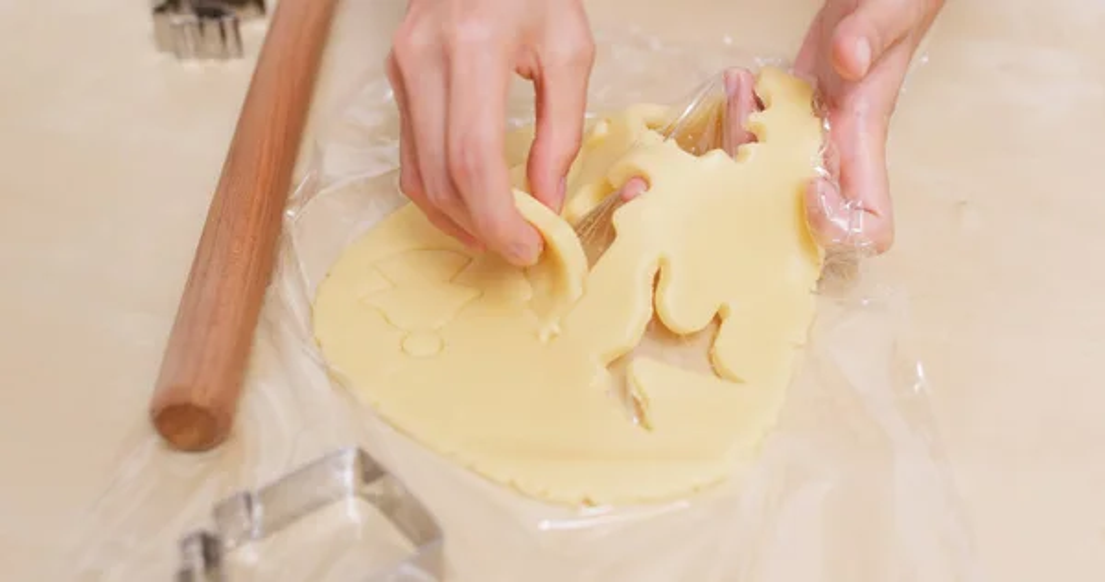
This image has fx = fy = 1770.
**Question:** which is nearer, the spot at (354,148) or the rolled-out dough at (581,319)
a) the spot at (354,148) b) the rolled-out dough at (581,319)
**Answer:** b)

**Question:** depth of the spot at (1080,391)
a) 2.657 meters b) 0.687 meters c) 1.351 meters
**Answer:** b)

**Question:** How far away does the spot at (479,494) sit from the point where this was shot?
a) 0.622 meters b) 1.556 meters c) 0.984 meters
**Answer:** a)

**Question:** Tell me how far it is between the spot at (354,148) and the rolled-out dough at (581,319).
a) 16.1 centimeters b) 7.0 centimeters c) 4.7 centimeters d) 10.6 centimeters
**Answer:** a)

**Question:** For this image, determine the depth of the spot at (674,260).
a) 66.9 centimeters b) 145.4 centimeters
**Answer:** a)

